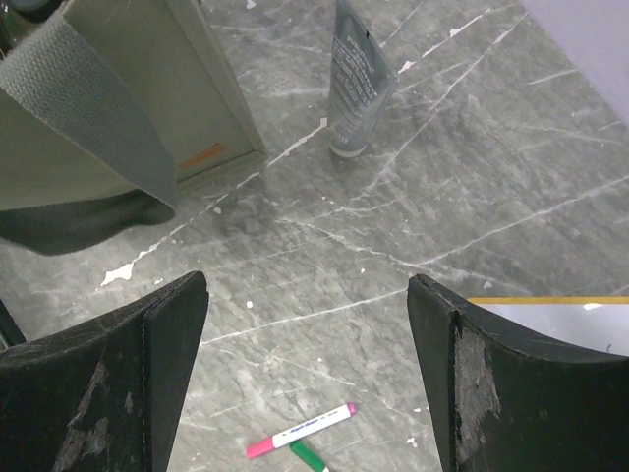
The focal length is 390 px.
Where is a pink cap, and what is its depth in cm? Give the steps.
Pixel: (265, 446)
Edge pixels: (247, 454), (272, 443)
Size in the image = √((272 − 247)² + (454 − 443)²) = 27 px
Actual size ≈ 2.9 cm
Depth = focal length × actual size ÷ size in the image = 390 × 2.9 ÷ 27 = 41.9 cm
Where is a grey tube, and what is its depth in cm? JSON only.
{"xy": [364, 79], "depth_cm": 29.2}
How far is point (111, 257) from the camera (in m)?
0.435
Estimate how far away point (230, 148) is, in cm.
42.7
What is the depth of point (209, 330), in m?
0.425
